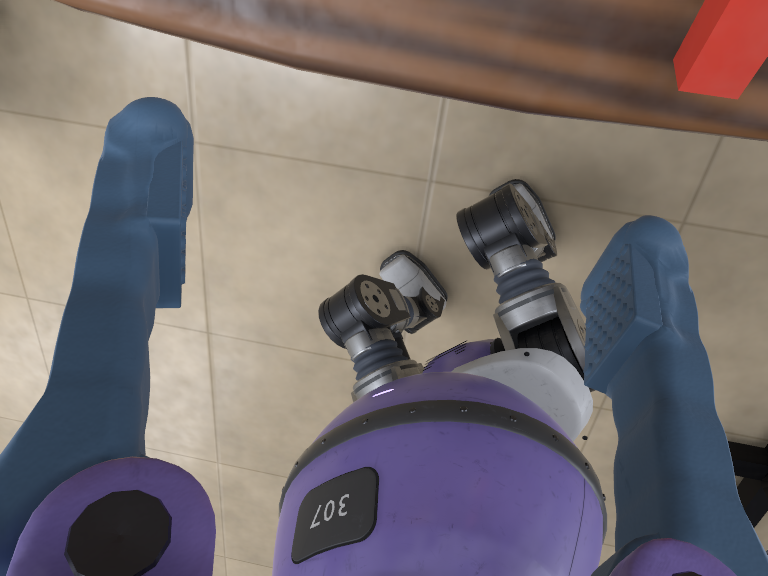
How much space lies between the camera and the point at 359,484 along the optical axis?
1.844 ft

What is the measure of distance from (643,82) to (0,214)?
5.677 feet

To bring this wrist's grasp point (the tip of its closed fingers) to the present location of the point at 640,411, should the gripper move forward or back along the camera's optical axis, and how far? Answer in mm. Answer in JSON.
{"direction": "back", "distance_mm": 36}

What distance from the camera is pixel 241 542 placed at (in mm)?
2240

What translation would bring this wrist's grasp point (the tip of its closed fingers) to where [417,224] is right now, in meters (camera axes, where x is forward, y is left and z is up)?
(1.247, -0.080, 0.142)

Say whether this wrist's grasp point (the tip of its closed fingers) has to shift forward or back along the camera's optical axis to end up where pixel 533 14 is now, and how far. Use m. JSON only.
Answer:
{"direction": "forward", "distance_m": 0.322}

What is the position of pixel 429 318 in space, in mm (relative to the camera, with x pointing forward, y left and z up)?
(1348, -113, -76)

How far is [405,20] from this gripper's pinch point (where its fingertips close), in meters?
0.401

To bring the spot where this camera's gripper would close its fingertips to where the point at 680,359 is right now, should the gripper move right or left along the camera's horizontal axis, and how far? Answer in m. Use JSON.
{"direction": "right", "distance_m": 0.049}

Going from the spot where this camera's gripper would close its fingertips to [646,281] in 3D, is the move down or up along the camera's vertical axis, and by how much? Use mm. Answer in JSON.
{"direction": "down", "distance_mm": 18}

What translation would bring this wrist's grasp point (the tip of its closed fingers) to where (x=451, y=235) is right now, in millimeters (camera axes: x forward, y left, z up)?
(1248, -166, 114)

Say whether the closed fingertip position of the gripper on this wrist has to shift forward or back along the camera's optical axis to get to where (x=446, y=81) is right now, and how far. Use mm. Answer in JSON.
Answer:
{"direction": "forward", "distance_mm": 360}

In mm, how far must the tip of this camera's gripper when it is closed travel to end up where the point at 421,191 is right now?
1222

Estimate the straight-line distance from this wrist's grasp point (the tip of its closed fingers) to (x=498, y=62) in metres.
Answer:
0.400

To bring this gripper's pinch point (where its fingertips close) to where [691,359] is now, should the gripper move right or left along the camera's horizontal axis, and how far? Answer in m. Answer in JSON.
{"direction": "right", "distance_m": 0.051}

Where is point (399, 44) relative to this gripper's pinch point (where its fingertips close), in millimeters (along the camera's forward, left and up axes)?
(350, -8, 197)

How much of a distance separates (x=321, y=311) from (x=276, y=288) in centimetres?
44.2

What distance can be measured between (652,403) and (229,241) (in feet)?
4.875

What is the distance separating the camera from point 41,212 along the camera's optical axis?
1546 mm

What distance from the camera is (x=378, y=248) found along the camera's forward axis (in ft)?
4.705
